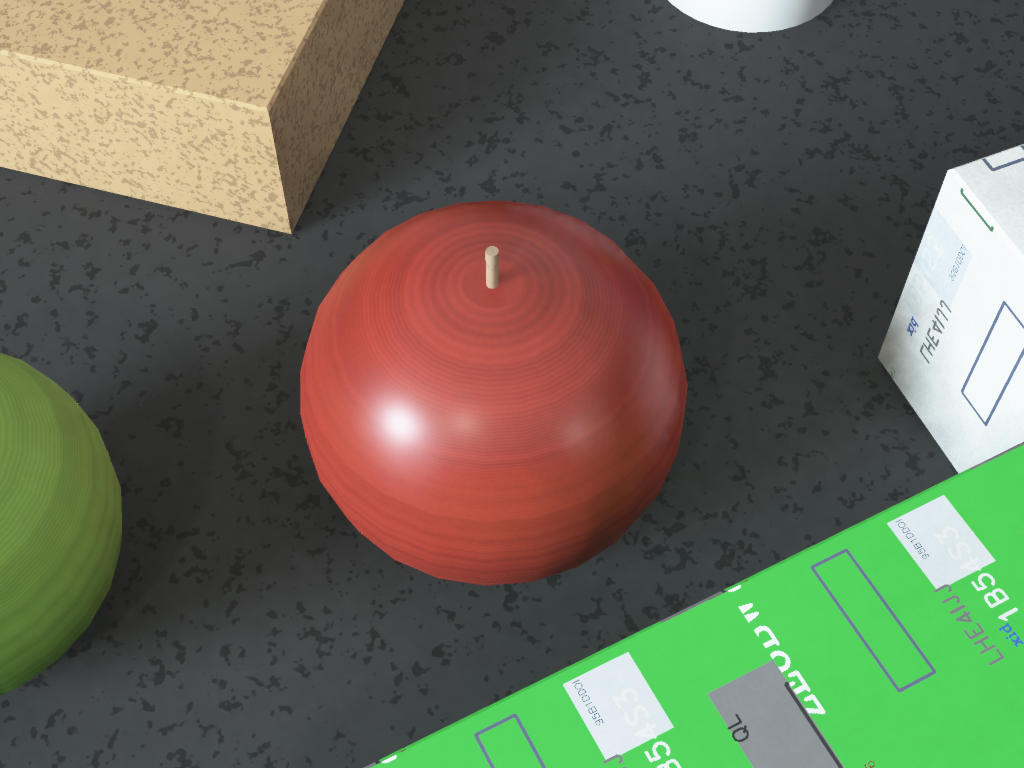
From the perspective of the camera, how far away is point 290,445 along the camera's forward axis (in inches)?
14.07

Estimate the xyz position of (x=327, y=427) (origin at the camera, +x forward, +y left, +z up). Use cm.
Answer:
(29.5, 3.7, -0.9)

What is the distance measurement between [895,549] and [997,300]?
7.3 cm

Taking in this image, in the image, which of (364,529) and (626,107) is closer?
(364,529)

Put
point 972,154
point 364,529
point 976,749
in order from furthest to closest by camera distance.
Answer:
1. point 972,154
2. point 364,529
3. point 976,749

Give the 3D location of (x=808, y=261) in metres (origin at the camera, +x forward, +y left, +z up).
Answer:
(0.390, -0.080, 0.033)

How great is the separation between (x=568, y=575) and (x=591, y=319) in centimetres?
7.6

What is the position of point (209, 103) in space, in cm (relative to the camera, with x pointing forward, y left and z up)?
(35.9, 7.5, 6.9)

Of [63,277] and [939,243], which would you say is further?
[63,277]

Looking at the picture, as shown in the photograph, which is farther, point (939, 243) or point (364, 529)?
point (939, 243)

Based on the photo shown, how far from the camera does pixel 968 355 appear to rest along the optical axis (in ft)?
1.08

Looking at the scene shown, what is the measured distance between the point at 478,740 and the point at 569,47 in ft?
0.82

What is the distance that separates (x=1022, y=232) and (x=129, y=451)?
0.697 feet

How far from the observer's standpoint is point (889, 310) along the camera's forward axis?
0.38 meters

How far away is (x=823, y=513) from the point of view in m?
0.35

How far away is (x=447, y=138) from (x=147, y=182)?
0.277ft

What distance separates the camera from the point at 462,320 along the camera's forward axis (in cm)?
28.4

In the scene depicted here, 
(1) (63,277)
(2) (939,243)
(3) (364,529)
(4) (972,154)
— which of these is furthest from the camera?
(4) (972,154)

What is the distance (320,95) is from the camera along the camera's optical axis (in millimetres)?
390

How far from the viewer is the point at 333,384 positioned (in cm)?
29.3

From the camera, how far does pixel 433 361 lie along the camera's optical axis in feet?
0.92

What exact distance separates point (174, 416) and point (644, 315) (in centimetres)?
13.0

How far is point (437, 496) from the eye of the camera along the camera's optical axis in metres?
0.28
